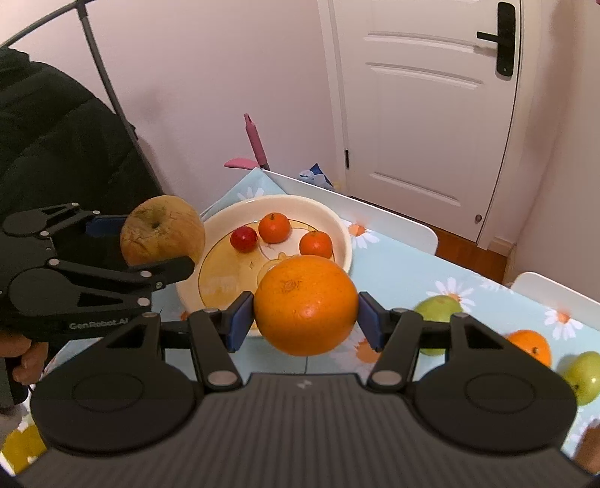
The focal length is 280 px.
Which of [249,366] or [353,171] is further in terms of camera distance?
[353,171]

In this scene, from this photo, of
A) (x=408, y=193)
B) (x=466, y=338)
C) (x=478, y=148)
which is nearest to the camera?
(x=466, y=338)

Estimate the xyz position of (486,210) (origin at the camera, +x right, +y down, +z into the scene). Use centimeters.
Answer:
(82.8, -9.3, 106.2)

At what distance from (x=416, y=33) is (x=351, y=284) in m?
1.081

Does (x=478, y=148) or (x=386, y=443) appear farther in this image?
(x=478, y=148)

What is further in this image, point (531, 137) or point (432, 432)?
point (531, 137)

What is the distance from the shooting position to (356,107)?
1.185m

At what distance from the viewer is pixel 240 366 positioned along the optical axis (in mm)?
242

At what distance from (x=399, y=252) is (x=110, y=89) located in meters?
0.553

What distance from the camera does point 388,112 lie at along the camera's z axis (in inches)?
43.44

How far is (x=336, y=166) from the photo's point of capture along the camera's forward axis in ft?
4.873

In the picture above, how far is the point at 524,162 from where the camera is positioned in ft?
2.664

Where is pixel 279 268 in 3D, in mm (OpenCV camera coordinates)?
(-11, 19, 136)

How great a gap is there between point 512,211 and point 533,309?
1.016 m

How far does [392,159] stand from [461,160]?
341mm

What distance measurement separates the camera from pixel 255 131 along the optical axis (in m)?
0.524

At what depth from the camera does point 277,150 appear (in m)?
1.100

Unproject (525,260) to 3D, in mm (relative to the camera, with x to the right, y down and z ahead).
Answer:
(823, 110, 790)

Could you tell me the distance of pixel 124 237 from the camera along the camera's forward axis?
0.182 metres

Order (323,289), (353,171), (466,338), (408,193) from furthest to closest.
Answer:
(353,171), (408,193), (323,289), (466,338)

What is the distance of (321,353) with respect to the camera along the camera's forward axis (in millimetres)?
124

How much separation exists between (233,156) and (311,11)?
0.713 metres

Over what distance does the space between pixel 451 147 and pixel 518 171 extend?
0.309m
